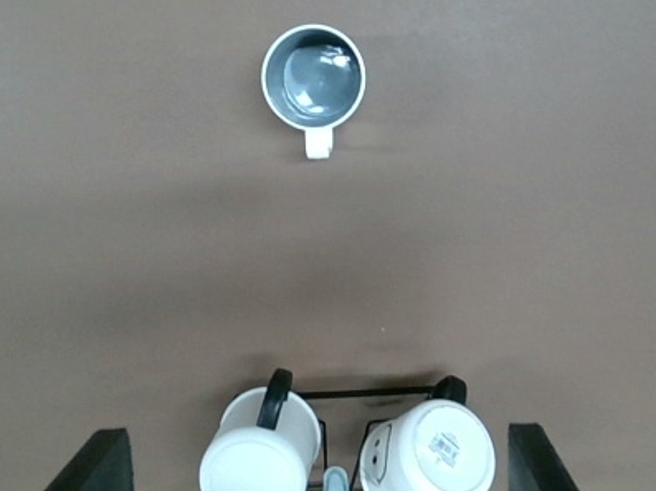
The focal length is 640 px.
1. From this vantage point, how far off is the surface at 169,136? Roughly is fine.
61 centimetres
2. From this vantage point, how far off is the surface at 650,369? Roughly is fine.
63 centimetres
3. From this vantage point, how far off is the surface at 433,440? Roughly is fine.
53 centimetres
